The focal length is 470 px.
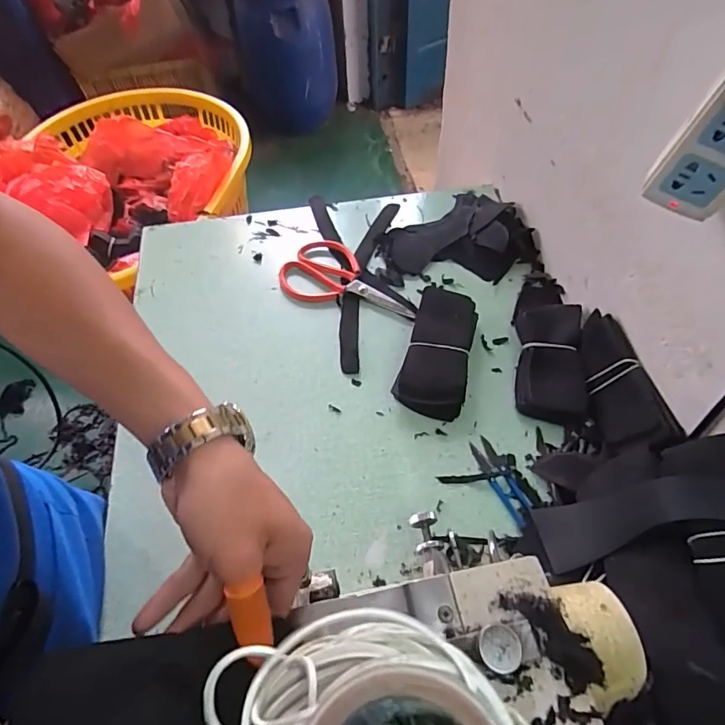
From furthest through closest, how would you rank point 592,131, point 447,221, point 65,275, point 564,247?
point 592,131 > point 447,221 > point 564,247 > point 65,275

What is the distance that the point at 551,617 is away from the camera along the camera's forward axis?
28.3cm

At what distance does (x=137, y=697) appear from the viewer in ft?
0.79

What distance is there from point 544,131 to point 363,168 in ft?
2.40

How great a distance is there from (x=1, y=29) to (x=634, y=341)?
2.10 meters

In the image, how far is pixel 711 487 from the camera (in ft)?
1.10

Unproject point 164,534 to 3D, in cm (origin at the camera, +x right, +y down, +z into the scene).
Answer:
(-19.0, 16.6, 45.4)

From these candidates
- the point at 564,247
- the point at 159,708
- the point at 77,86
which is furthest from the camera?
the point at 77,86

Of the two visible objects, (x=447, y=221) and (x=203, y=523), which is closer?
(x=203, y=523)

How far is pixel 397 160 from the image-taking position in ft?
6.22

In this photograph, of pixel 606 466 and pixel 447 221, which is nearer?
pixel 606 466

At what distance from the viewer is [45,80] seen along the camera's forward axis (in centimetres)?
166.0

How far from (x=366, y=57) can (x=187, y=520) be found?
210.7cm

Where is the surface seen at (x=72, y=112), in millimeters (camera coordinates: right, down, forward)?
(-588, -507, 955)

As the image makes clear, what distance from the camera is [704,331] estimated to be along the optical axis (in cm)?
39.1

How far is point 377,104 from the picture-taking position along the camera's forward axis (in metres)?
2.02

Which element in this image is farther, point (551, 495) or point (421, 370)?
point (421, 370)

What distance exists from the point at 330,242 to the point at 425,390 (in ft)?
0.87

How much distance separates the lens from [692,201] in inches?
13.20

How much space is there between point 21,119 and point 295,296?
1.75 meters

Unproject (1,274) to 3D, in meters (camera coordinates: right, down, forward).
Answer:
(-0.208, -0.051, 0.272)

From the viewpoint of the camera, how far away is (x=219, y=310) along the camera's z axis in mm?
601

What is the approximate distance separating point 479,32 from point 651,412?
1.18m
